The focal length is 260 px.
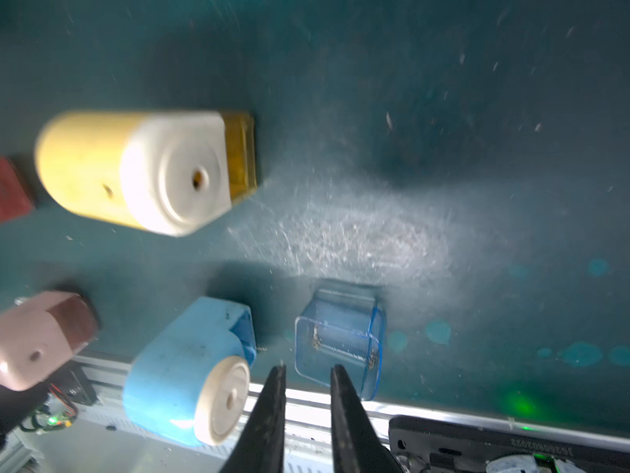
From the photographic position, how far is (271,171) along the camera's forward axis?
0.563ft

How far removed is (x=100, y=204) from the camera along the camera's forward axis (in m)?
0.099

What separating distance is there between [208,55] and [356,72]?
0.090 m

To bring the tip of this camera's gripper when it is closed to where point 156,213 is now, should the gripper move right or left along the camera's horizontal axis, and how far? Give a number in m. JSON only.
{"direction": "left", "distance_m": 0.055}

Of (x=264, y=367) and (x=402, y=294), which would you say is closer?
(x=402, y=294)

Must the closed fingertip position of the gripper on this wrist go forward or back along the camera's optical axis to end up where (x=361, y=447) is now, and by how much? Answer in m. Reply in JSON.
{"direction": "back", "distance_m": 0.030}

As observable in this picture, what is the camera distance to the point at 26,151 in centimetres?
22.5

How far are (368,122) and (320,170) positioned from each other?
0.121 feet

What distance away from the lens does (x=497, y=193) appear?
0.474 feet

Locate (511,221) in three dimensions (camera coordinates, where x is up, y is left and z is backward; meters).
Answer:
(0.007, -0.103, -0.148)

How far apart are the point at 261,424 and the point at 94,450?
573 millimetres

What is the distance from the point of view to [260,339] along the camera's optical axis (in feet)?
0.756

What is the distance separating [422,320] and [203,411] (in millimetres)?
147

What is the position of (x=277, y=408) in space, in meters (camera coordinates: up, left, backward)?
(-0.042, 0.010, -0.069)

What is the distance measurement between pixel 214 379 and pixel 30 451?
67.9cm

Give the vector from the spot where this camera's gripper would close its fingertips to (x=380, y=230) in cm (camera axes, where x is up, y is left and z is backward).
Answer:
(5.3, -4.6, -7.2)

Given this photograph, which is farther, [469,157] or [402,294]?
[402,294]

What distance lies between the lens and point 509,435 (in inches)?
7.64

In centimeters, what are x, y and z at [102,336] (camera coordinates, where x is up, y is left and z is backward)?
(-11.2, 25.6, -30.2)

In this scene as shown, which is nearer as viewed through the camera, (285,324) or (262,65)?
(262,65)

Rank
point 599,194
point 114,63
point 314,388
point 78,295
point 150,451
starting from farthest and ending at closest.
1. point 150,451
2. point 78,295
3. point 314,388
4. point 114,63
5. point 599,194

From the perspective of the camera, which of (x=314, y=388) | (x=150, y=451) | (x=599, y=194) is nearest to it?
(x=599, y=194)

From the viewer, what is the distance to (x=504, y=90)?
12.8cm

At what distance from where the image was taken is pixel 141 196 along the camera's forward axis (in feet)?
0.304

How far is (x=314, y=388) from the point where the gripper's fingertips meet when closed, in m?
0.155

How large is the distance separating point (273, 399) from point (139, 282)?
239 millimetres

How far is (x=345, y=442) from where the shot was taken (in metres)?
0.071
